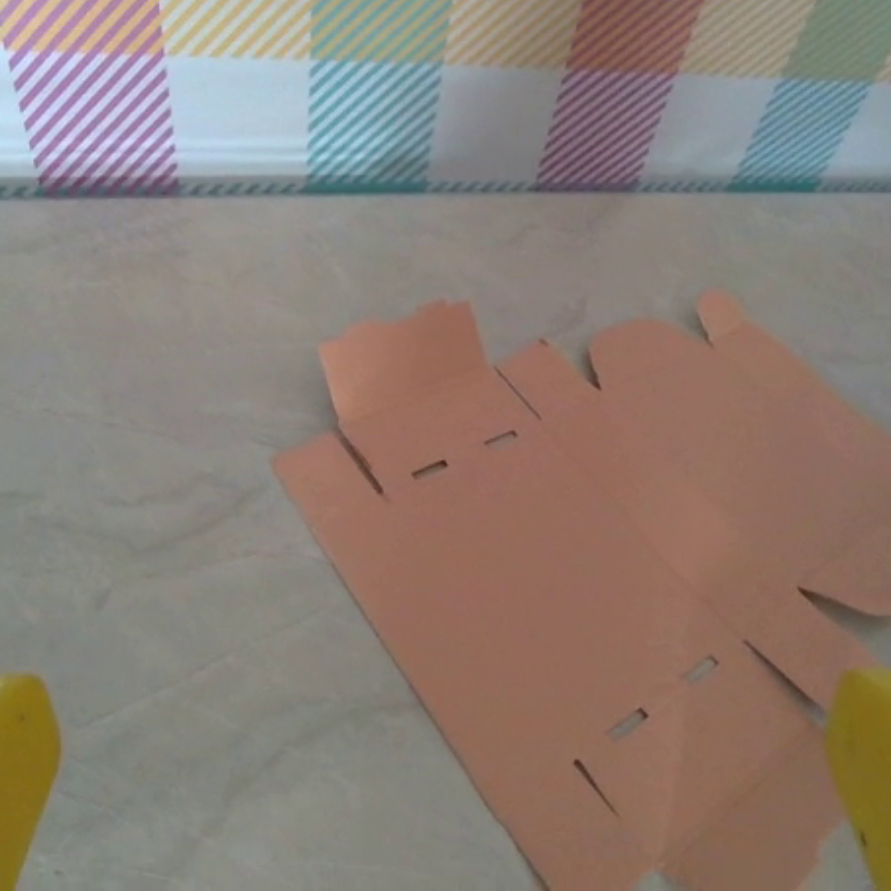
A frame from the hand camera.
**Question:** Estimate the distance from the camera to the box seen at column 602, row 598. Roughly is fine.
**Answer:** Its depth is about 0.35m.

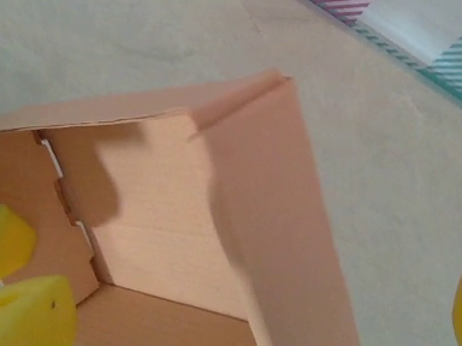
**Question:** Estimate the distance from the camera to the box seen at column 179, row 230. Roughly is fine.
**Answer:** Its depth is about 0.19m.

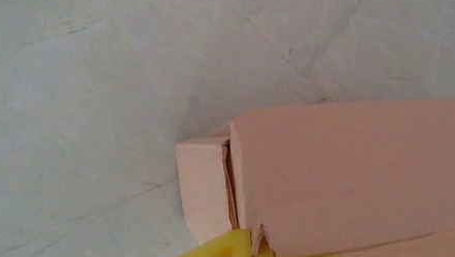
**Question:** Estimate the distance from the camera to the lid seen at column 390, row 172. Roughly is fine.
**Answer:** Its depth is about 0.09m.

